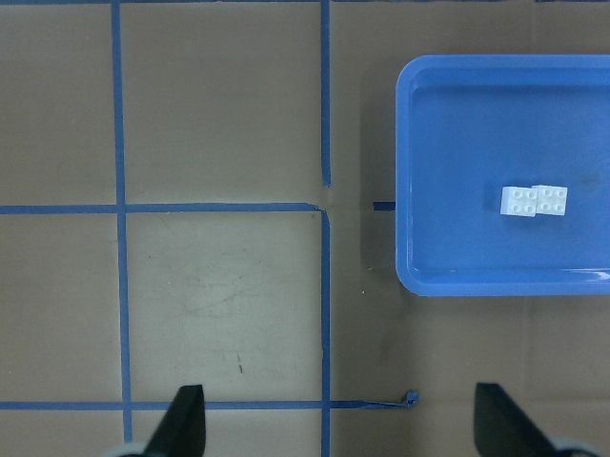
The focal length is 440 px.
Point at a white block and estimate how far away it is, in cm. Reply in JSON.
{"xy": [519, 200], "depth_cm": 49.8}
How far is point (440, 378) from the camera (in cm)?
53.0
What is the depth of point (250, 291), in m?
0.522
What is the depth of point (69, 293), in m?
0.522
